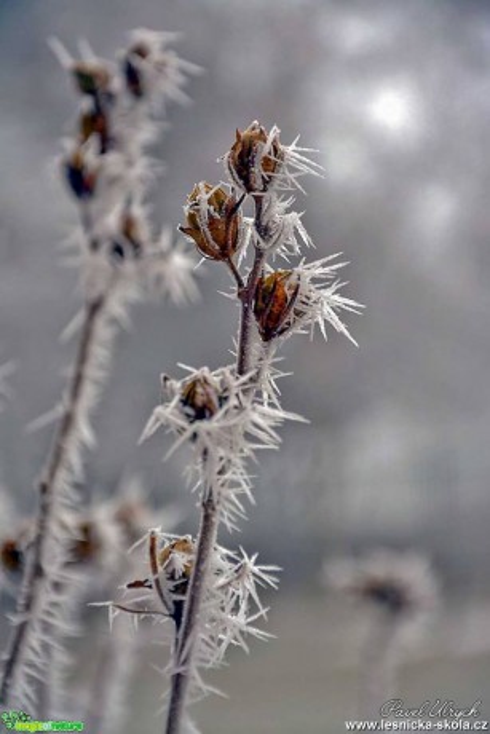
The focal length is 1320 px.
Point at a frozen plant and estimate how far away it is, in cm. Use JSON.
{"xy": [390, 613], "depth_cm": 59.3}
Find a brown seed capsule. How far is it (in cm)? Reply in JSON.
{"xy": [213, 222], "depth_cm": 36.6}
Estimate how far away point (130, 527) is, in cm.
56.6
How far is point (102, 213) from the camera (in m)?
0.508
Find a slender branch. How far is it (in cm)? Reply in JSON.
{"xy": [249, 299], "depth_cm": 35.6}
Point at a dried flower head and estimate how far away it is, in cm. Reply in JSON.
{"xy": [387, 581], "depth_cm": 60.5}
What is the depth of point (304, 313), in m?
0.364
